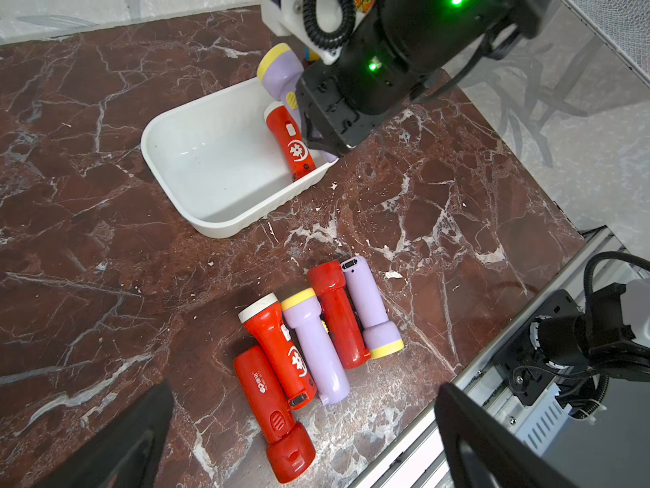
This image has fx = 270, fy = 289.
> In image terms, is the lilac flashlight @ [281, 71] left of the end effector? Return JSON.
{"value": true}
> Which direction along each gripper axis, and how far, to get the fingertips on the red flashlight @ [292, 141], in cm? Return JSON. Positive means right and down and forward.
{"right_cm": -1.3, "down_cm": -3.0, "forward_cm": 36.2}
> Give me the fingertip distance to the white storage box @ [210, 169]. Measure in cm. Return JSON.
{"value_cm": 36.1}
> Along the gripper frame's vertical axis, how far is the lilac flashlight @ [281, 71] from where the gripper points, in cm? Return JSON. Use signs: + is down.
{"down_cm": -10.9}
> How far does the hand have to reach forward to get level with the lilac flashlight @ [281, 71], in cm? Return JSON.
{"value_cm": 27.1}
